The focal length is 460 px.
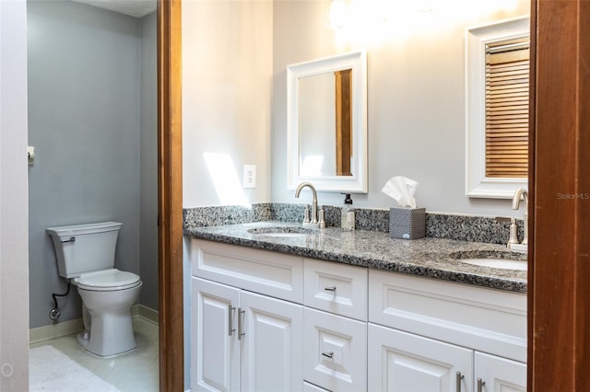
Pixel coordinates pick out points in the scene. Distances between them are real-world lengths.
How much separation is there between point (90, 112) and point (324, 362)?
8.47 feet

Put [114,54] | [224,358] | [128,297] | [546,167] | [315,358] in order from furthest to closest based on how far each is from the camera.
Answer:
[114,54] → [128,297] → [224,358] → [315,358] → [546,167]

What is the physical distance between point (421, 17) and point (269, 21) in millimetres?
896

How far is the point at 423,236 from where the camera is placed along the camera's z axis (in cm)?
186

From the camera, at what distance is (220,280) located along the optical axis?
197 cm

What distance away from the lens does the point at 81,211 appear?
10.7 ft

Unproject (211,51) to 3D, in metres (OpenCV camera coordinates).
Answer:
(-0.40, -0.69, 2.22)

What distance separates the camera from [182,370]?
6.95ft

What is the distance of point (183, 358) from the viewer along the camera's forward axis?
212 centimetres

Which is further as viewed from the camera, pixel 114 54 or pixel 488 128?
pixel 114 54

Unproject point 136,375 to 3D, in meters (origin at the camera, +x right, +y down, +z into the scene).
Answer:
(-0.89, 1.01, 2.58)

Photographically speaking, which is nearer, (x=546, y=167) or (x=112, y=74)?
(x=546, y=167)

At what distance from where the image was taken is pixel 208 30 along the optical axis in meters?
2.20

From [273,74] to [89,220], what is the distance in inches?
69.8

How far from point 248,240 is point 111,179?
200 cm

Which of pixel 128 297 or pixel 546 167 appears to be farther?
pixel 128 297

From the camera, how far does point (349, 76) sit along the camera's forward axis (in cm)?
213

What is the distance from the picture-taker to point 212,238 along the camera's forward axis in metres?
1.97

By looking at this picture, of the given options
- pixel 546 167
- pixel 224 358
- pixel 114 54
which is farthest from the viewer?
pixel 114 54

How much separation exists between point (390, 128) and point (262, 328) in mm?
1000

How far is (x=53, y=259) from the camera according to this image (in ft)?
10.3

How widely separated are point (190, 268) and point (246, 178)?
549mm

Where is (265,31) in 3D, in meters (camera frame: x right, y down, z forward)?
(-0.16, -0.88, 2.46)
